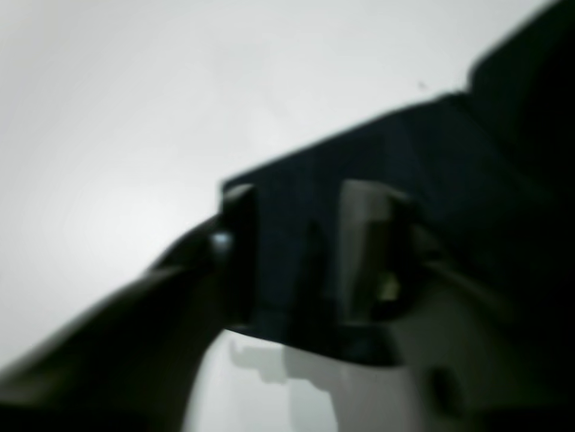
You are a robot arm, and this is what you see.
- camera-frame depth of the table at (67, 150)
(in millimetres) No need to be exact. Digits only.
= 276
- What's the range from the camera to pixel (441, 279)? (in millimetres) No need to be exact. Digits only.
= 70
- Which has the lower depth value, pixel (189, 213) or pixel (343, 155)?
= pixel (343, 155)
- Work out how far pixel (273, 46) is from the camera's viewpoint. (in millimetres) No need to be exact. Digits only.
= 220
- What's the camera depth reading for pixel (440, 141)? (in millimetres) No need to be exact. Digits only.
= 169
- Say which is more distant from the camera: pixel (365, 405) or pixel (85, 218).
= pixel (85, 218)
